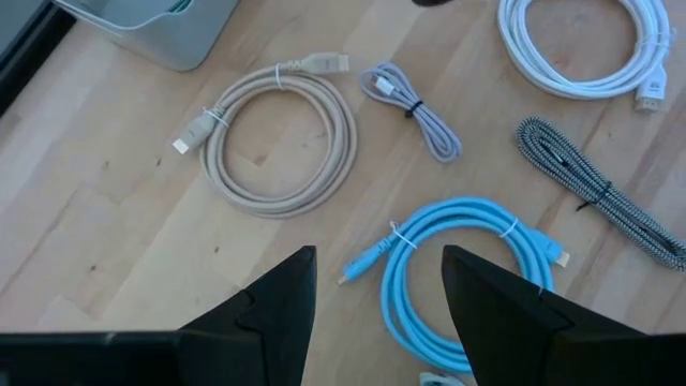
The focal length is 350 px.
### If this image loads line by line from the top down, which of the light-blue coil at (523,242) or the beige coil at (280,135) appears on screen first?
The beige coil

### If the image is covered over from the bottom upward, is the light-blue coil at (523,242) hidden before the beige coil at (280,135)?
Yes

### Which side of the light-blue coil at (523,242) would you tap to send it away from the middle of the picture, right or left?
Left

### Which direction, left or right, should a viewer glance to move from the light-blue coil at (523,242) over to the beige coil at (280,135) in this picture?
Left

